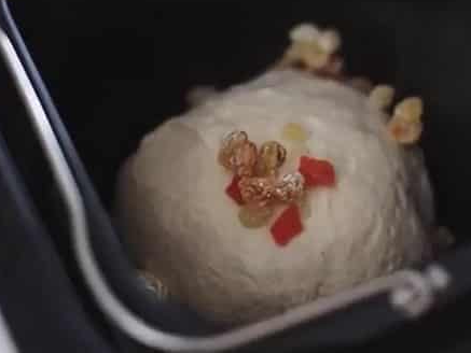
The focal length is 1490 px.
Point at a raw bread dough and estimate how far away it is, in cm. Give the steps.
Pixel: (249, 257)
Edges: (122, 221), (428, 180)
Size in the image = sqrt((428 - 122)^2 + (221 - 180)^2) = 309 px
Physical size ≈ 12.0 cm
Depth = focal length * physical size / size in the image = 1490 * 12.0 / 309 = 57.9 cm
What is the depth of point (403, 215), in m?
0.583
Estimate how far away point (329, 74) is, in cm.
64.3
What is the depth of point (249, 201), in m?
0.565
